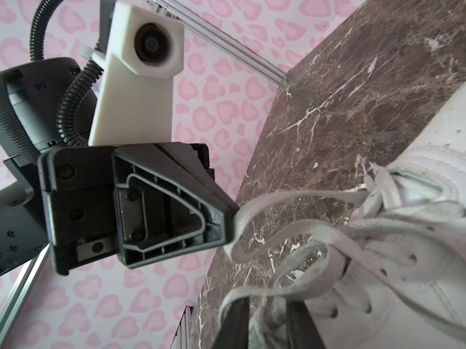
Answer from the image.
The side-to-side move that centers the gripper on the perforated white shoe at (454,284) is 7.4 cm right.
